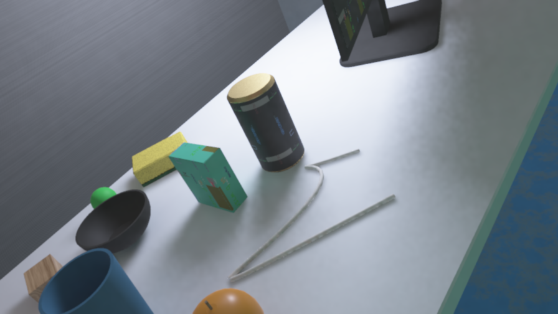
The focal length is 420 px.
<question>Depth reading at the sponge at (156,160)?</question>
<answer>663 mm.</answer>
<question>Depth reading at the box at (208,176)?</question>
<answer>503 mm.</answer>
<question>Depth reading at the bowl at (115,222)?</question>
<answer>605 mm.</answer>
<question>Depth reading at the point at (213,182)?</question>
<answer>509 mm.</answer>
<question>Depth reading at the point at (374,45)?</question>
<answer>747 mm.</answer>
<question>Depth reading at the point at (237,170)?</question>
<answer>611 mm.</answer>
<question>Which lies at the greater depth: the point at (177,136) or the point at (196,235)?</question>
<answer>The point at (177,136).</answer>
